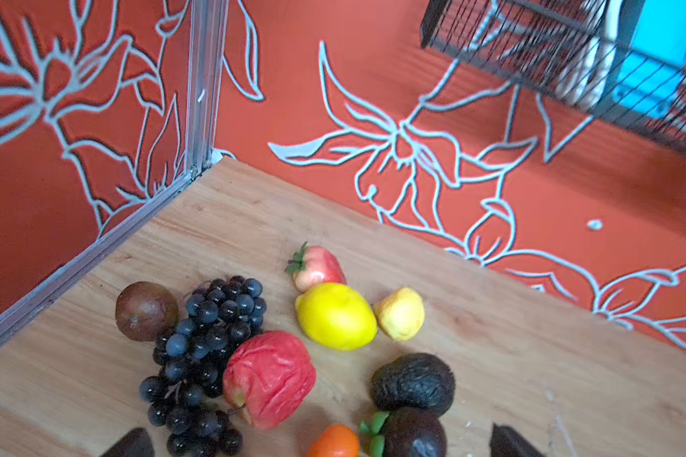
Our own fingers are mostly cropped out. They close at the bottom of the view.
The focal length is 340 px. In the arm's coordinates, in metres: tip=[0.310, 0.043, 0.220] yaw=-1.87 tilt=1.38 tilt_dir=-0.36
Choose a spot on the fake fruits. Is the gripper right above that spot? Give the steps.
Fake fruits: at (270, 378)
Going straight down, the gripper lands: below the picture
Gap right in the picture ~ 0.008 m
Gap up in the picture ~ 0.110 m
Picture right, in the arm's axes = (cos(yaw), sin(yaw)) = (cos(-1.87), sin(-1.87)) = (-0.295, -0.956)
Picture up, in the arm's axes = (-sin(yaw), cos(yaw)) = (0.956, -0.295)
Move = gap right * picture right + gap up * picture up = 0.008 * (-0.295, -0.956) + 0.110 * (0.956, -0.295) = (0.103, -0.040) m
New position = tip + move = (0.310, 0.043) + (0.103, -0.040) = (0.413, 0.003) m
Distance to move = sqrt(0.103**2 + (-0.040)**2) = 0.110 m
Lined up (within 0.02 m)? 0.110 >= 0.02, so no
